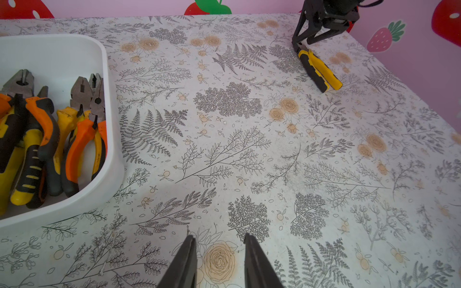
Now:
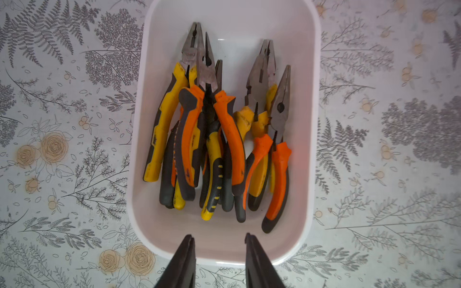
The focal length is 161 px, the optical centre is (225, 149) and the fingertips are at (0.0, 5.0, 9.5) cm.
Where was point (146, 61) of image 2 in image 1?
out of view
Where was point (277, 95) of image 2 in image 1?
[94, 94]
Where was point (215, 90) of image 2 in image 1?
[28, 97]
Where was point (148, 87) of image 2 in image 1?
out of view
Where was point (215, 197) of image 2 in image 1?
[29, 176]
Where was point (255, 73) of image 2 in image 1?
[75, 87]
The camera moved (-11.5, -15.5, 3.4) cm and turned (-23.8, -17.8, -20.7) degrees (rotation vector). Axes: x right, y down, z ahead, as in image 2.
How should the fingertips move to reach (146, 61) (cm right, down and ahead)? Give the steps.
In image 1: out of view, so can't triangulate
Depth by eye ≈ 15.3 cm
Right of the camera ≈ -7.4 cm
Down from the camera ≈ -7.8 cm
From the fingertips = (right, down, depth) - fingertips = (-7.4, -7.8, 15.3) - (0.0, 5.0, 9.5) = (-7.4, -12.8, 5.8) cm
Between the fingers? no
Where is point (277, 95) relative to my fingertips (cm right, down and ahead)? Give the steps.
In image 1: (94, 94)
Lens distortion: small
With the camera's turn undone = (94, 94) rotated by (23.8, 17.8, 20.7) degrees = (177, -22)
Shift in y = -22 - 95 = -117 px
Pixels from centre = -22 - 149 = -171 px
Depth = (focal length · move down - pixels from centre · move ahead) / shift = (161 · (-15.5) - (-171) · 3.4) / (-117) = (-2495.5 - (-581.4)) / (-117) = -1914.1 / (-117) = 16.4 cm
Right of the camera ≈ 5.4 cm
Down from the camera ≈ -5.1 cm
From the fingertips = (right, down, depth) - fingertips = (5.4, -5.1, 16.4) - (0.0, 5.0, 9.5) = (5.4, -10.1, 6.9) cm
Between the fingers? no
